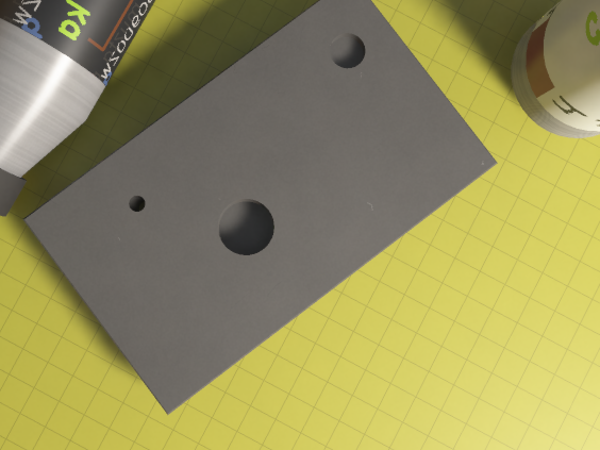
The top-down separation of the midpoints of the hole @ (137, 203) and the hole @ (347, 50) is 8.2 centimeters.
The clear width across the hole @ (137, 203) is 0.5 centimeters.
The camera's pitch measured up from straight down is 5 degrees.
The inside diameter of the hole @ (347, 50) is 1.1 centimeters.
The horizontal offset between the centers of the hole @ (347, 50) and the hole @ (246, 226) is 6.4 centimeters.
